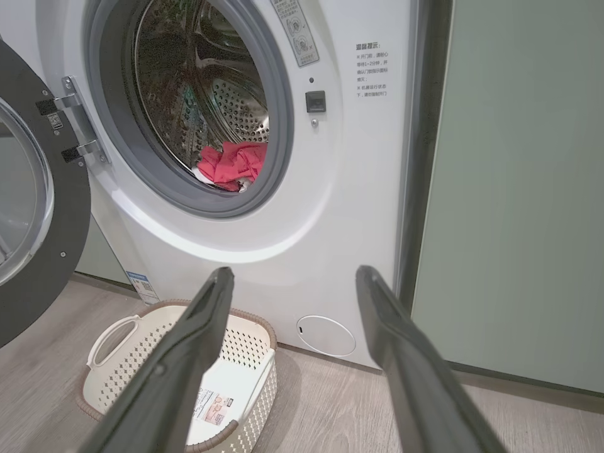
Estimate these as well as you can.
Q1. I need to know which of pixel (245, 154) and pixel (326, 214) is farther from the camera.
A1. Pixel (245, 154) is the more distant one.

Q2. Which has the lower depth value, pixel (337, 153) or pixel (417, 380)?
A2. Closer: pixel (417, 380)

Q3. Is the distance from the camera to pixel (548, 304) smaller than the distance from the camera to pixel (404, 126)? True or false?
A3. false

Q4. what is distance of pixel (90, 82) to the camera
No need to be exact.
A4. It's about 48 centimeters away.

